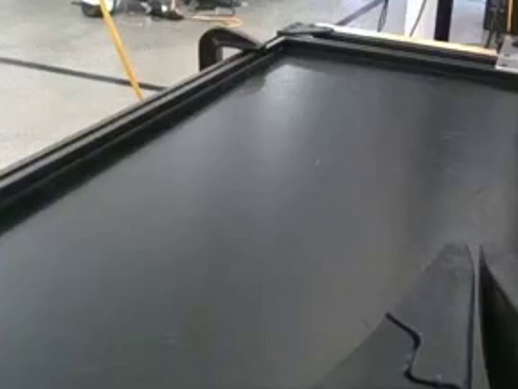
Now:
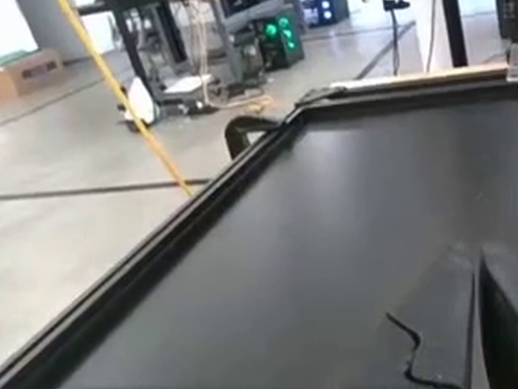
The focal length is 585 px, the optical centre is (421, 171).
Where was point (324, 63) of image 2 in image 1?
[303, 3]
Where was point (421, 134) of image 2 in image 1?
[399, 93]
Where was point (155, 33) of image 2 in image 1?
out of view
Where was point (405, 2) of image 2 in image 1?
out of view
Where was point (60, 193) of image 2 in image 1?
out of view
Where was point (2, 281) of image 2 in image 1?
out of view
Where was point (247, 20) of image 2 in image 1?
out of view
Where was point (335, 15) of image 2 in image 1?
out of view
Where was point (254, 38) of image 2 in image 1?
out of view
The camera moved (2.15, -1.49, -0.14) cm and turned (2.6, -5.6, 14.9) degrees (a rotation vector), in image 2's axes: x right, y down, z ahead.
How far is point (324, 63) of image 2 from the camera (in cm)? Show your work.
Match in image 1: (303, 3)
Lens distortion: small
With the camera's turn undone = (303, 3) rotated by (-2.6, 5.6, -14.9) degrees = (327, 61)
Parallax in x = 327 - 324 = 3 px, too small to triangulate
Estimated depth ~ 512.6 cm
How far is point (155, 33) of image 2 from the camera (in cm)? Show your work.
Match in image 1: out of view, so can't triangulate
Estimated depth ~ 517.0 cm
